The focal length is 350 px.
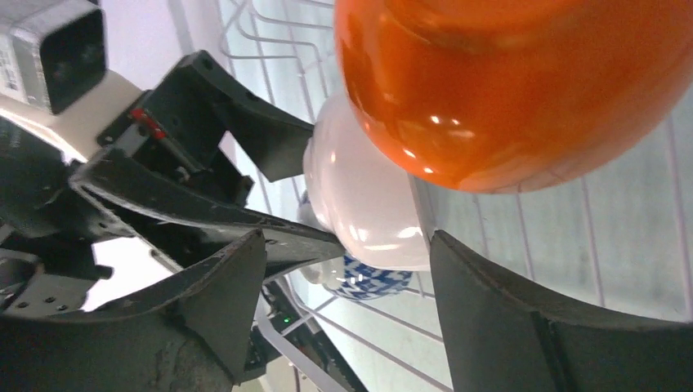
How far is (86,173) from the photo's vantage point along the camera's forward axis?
14.7cm

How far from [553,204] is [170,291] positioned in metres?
0.181

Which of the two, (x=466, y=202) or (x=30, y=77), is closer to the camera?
(x=30, y=77)

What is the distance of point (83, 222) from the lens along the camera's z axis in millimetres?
224

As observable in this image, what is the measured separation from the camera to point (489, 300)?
3.32 inches

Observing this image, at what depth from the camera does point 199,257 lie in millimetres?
195

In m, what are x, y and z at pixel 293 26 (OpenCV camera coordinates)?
(-0.056, -0.170, 0.351)

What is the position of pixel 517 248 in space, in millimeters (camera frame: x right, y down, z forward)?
(100, 31, 208)

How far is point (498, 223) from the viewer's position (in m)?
0.215

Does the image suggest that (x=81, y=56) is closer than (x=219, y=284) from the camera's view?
No

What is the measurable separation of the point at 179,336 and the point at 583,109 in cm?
10.9

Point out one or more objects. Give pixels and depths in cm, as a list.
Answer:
- orange bowl (507, 90): 9.5 cm

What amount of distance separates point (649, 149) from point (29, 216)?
323 millimetres

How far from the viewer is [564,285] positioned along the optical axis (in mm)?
190

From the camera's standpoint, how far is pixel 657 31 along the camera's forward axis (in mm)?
82

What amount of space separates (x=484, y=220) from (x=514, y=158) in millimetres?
129

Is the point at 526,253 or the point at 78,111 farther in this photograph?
the point at 526,253

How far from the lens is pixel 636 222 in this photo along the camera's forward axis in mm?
155
